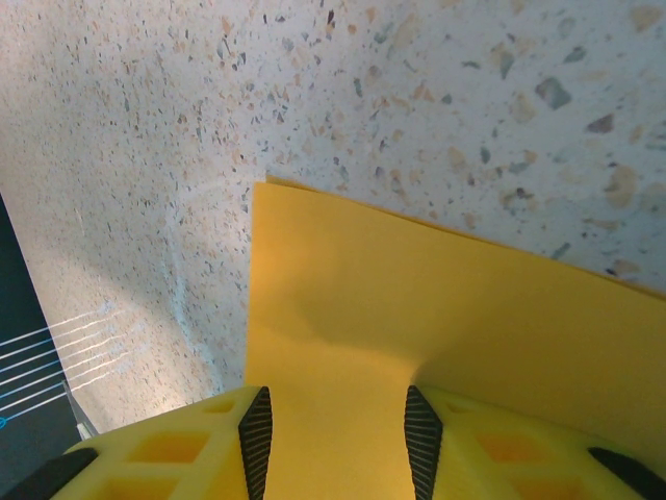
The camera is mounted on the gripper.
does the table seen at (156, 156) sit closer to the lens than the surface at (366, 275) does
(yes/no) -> No
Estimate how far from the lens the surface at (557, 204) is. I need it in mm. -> Around 60 millimeters
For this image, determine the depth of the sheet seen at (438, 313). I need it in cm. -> Around 8.0 centimeters
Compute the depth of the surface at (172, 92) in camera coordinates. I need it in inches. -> Around 5.1 inches
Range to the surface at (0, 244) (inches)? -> Around 20.5 inches
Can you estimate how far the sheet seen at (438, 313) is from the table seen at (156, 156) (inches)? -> Around 4.8 inches
